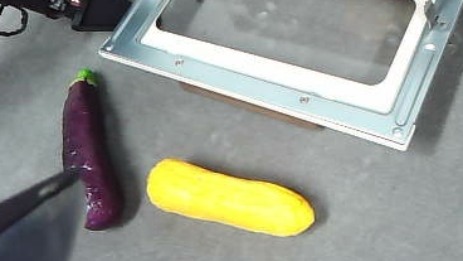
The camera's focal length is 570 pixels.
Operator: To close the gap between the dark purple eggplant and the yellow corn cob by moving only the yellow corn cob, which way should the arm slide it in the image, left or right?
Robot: left
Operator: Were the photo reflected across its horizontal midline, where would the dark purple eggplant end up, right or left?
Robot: left
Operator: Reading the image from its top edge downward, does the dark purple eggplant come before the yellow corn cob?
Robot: yes
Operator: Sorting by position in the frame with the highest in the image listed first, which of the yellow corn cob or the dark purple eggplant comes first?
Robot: the dark purple eggplant
